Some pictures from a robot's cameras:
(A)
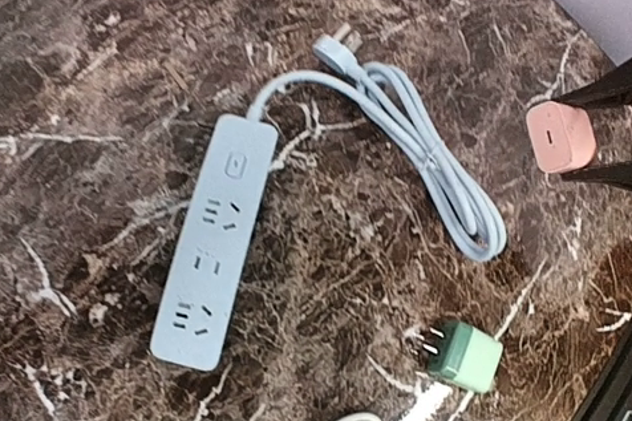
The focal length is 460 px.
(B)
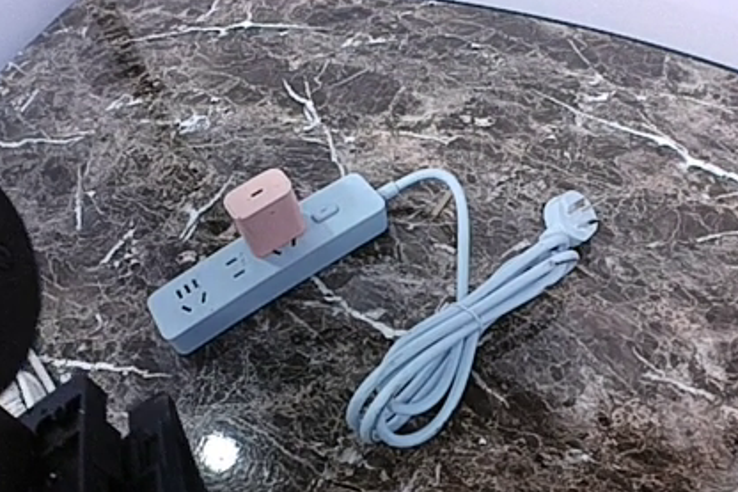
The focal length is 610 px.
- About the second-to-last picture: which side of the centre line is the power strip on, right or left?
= left
